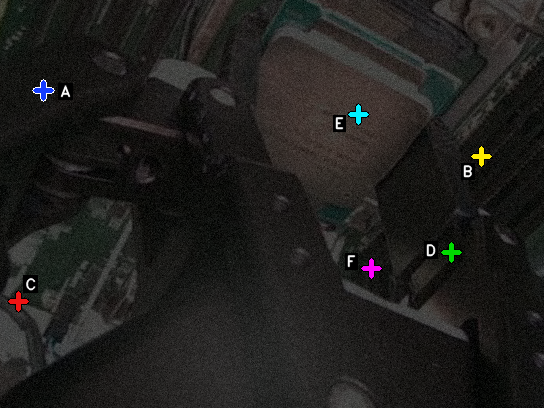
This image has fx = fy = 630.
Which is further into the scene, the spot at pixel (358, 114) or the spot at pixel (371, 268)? the spot at pixel (371, 268)
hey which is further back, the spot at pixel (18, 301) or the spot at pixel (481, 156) the spot at pixel (18, 301)
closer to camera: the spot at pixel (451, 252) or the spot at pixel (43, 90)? the spot at pixel (43, 90)
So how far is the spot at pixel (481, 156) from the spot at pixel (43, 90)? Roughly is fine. about 13 centimetres
